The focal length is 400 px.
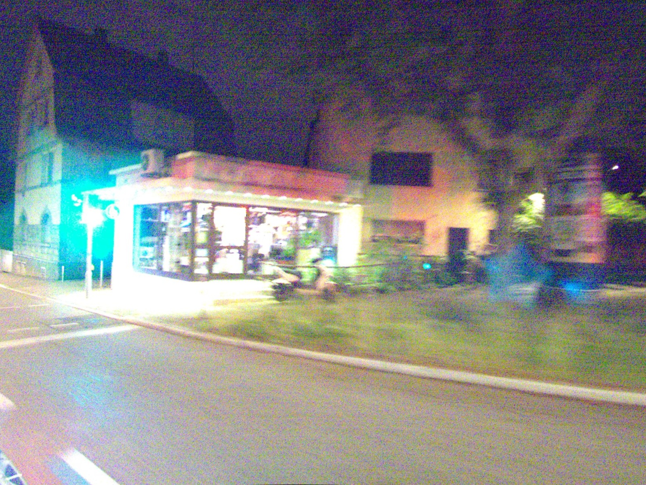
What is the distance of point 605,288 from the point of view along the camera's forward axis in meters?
9.85

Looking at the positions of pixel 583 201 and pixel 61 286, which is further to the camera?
pixel 61 286

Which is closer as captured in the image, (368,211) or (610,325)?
(610,325)

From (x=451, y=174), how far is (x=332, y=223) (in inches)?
194

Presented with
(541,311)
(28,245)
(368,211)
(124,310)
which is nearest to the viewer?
(541,311)

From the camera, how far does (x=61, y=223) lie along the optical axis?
1856cm

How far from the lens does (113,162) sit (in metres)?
20.4

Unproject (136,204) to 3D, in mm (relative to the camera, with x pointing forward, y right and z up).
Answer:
(13135, -6228, 1239)

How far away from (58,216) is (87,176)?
7.61ft

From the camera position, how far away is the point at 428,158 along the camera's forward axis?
1832 cm

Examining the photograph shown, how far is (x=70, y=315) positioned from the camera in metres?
9.37

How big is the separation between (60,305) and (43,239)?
12187 millimetres

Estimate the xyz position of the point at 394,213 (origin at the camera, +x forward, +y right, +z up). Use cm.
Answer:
(1540, 269, 108)

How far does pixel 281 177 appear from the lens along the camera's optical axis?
40.6ft

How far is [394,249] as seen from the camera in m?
15.4

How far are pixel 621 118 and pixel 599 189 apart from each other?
3680 millimetres

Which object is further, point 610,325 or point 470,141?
point 470,141

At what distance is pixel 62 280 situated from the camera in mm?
18571

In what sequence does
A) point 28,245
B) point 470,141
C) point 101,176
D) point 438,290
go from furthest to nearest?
point 28,245 > point 101,176 > point 438,290 > point 470,141

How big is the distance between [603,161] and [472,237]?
6.25 metres

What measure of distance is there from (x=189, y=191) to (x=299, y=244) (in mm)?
3901

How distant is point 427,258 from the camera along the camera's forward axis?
13626 mm

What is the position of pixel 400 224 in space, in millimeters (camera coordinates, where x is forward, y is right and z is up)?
(15677, 2967, 673)
